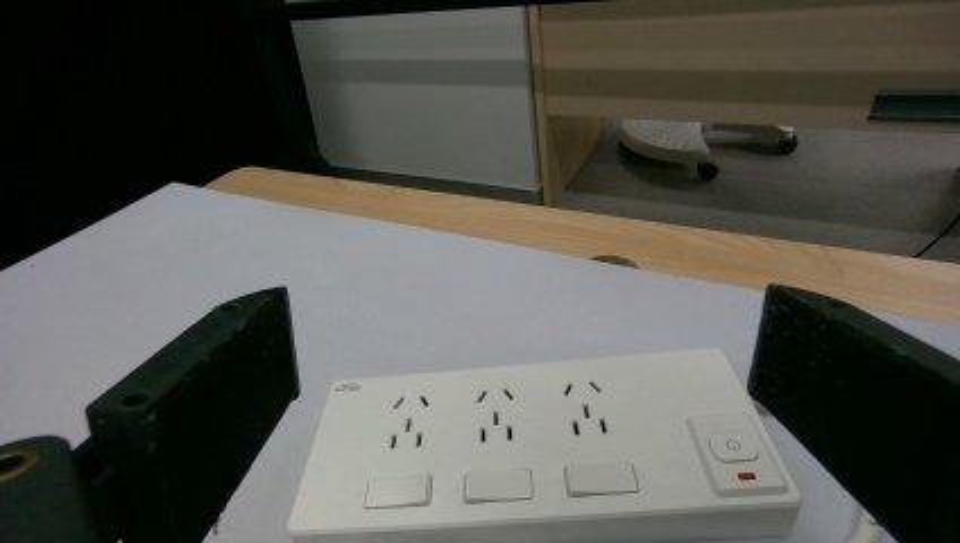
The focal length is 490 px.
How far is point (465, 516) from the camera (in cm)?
20.4
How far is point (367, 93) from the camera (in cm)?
163.8
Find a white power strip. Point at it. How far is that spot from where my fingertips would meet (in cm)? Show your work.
Where the fingertips would meet: pixel (518, 299), depth ≈ 11.2 cm
White power strip: pixel (607, 449), depth ≈ 21.9 cm
Ahead = object depth − fingertip depth = 21.9 − 11.2 = 10.7 cm
Right of the fingertips ≈ 4.9 cm
Down from the fingertips ≈ 7.3 cm
Total distance = √(ahead² + right² + down²) = √(10.7² + 4.9² + 7.3²) = 13.8 cm
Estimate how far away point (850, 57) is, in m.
1.098
